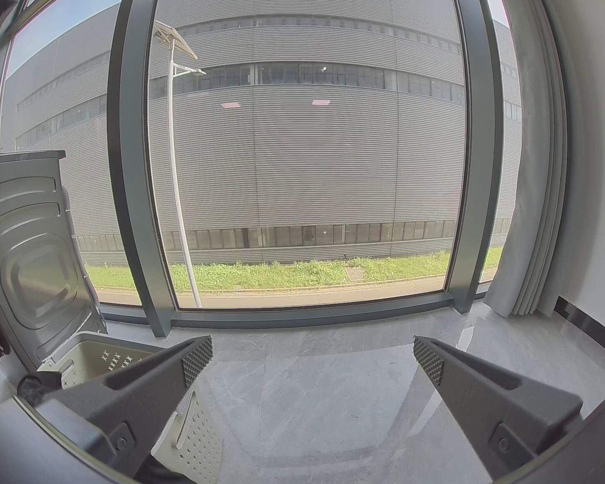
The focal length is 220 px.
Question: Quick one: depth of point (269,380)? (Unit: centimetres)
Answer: 69.5

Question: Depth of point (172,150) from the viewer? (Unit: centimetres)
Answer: 73.5

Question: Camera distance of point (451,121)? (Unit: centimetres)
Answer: 76.9

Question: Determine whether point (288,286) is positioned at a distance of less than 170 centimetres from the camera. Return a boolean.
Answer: True

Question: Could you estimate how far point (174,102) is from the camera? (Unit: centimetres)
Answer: 66.8

